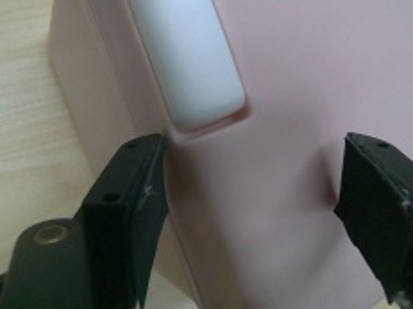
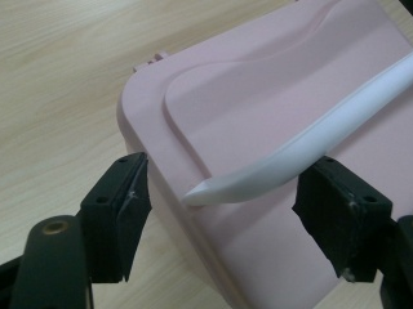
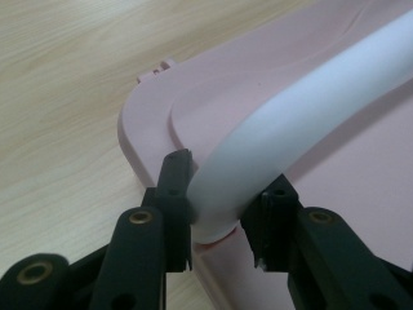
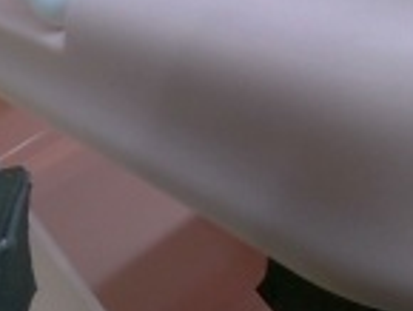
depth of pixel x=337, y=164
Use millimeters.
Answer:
68 millimeters
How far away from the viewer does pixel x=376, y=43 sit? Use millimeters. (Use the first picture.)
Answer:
126 millimeters
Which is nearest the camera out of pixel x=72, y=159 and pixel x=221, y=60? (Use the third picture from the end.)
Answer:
pixel x=221, y=60
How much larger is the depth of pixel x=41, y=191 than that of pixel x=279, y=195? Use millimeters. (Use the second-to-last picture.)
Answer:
168 millimeters
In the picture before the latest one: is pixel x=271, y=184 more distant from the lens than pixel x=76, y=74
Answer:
no
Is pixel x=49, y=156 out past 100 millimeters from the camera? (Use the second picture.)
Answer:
yes
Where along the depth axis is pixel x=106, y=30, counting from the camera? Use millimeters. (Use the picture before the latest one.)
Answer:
307 millimeters
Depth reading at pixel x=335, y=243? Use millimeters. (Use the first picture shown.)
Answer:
107 millimeters
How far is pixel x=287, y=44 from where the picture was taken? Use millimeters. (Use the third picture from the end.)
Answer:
178 millimeters
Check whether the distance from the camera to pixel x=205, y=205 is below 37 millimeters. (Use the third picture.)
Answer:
no
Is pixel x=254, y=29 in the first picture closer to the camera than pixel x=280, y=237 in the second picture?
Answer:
yes
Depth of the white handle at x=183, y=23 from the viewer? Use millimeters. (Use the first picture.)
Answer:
89 millimeters
